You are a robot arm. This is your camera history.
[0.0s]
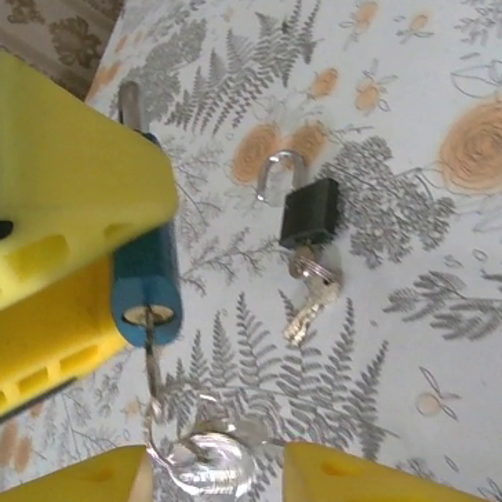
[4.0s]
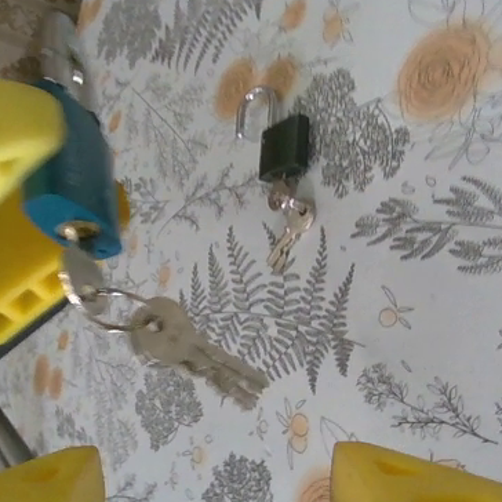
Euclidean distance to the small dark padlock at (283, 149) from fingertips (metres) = 0.21
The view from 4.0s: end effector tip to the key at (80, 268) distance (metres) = 0.06
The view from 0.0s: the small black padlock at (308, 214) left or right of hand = right
